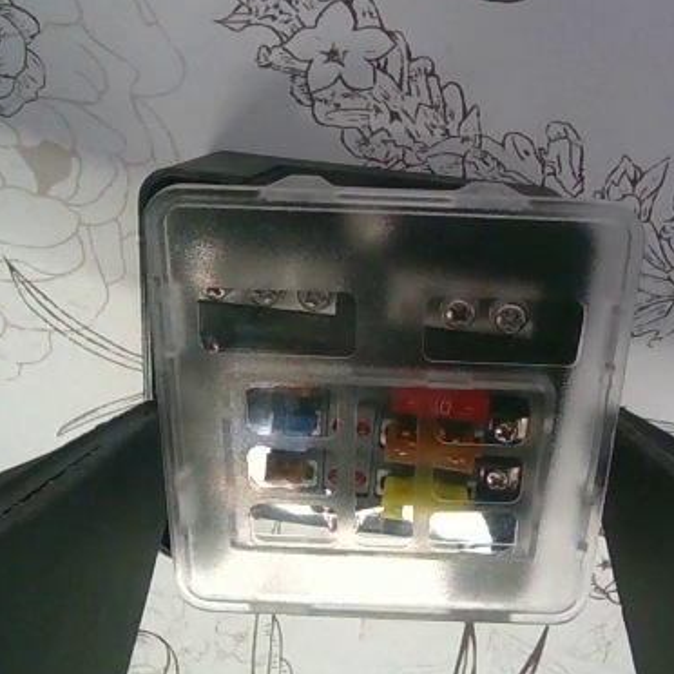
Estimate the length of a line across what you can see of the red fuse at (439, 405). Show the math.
True size ≈ 1.7 cm
Opposite edges: (394, 405), (490, 405)
Size in the image = 490 − 394 = 96 px
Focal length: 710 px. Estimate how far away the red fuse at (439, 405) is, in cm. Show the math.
Depth = focal length × true size / size in the image = 710 × 1.7 / 96 = 12.6 cm
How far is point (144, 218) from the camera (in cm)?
11.9
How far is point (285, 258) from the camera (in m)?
0.120
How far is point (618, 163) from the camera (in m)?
0.156
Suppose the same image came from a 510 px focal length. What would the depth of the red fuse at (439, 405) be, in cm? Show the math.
Depth = focal length × true size / size in the image = 510 × 1.7 / 96 = 9.0 cm
